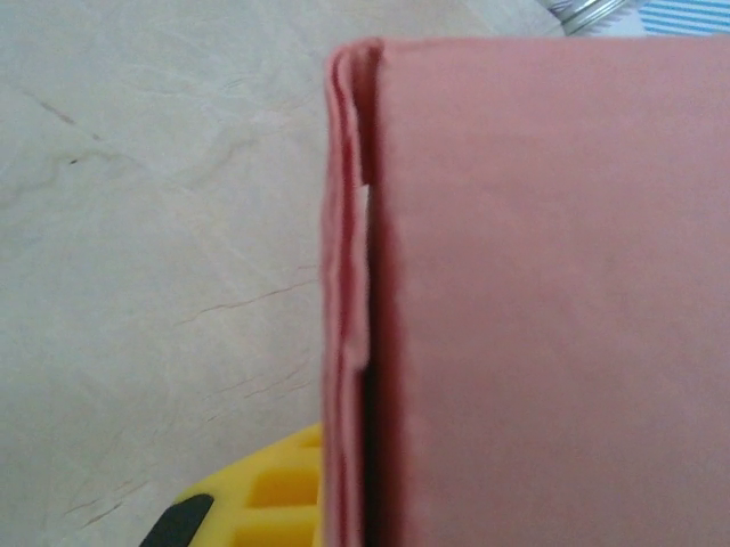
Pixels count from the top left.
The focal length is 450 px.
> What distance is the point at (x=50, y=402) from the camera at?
11.4 centimetres
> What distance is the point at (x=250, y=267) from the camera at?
16.6 centimetres
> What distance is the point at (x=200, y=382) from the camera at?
14.2 centimetres
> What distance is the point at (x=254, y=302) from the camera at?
16.3 centimetres
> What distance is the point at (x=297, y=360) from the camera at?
16.9 centimetres
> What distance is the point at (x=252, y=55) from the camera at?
19.6 centimetres
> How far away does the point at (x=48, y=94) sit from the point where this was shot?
13.4 centimetres
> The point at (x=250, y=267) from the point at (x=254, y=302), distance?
1.3 centimetres
